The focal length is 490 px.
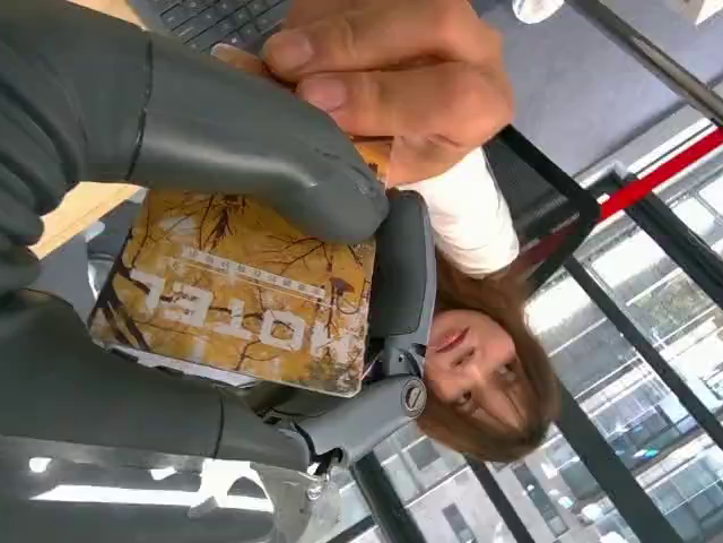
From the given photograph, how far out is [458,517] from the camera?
3211 mm

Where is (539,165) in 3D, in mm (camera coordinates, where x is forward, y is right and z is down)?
(897, 329, -196)

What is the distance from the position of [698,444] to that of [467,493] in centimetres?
144.4

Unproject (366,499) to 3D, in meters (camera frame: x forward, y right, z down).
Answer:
(3.296, 0.035, 1.547)

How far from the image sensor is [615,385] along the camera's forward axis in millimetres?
3068

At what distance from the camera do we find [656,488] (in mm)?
2834

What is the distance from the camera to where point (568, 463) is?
309.5 cm

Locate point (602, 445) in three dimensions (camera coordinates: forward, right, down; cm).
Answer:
(296.3, 149.2, 107.4)

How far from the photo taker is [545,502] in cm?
307.9

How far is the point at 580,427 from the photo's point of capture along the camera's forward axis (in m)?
3.046

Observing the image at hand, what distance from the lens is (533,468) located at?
10.393 ft

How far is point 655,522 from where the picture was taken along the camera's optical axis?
274.8cm

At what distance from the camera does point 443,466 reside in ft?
11.072
